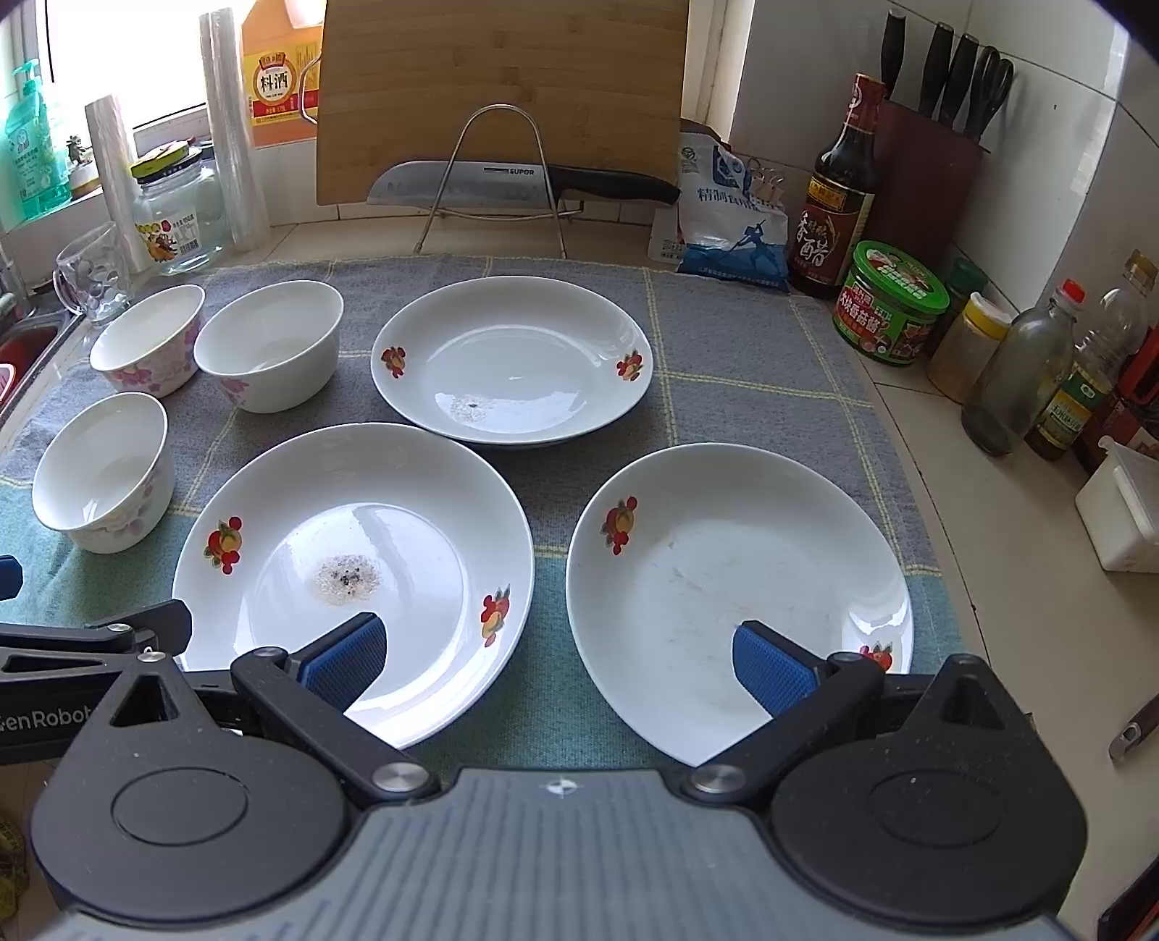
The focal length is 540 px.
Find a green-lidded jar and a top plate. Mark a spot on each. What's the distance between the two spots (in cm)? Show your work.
Green-lidded jar: at (891, 302), depth ≈ 37.9 cm
Top plate: at (513, 357), depth ≈ 36.5 cm
Gap across the image ≈ 32.5 cm
Depth gap = 37.9 - 36.5 = 1.4 cm
Total distance = √(gap across the image² + depth gap²) = √(32.5² + 1.4²) = 32.5 cm
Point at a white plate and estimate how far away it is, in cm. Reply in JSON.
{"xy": [697, 541], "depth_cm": 28.3}
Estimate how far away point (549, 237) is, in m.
0.508
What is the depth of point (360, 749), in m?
0.060
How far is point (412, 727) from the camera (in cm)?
19.7
